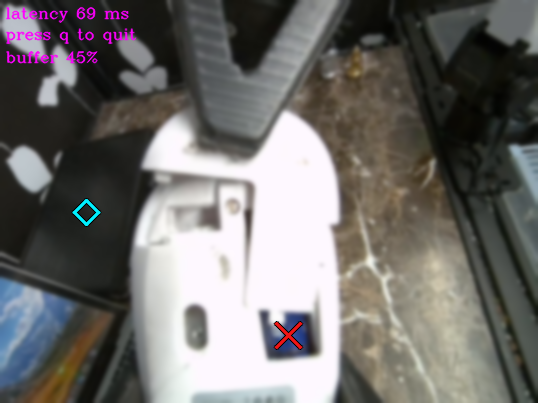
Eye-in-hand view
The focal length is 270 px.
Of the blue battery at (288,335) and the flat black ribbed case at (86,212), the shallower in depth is the blue battery.
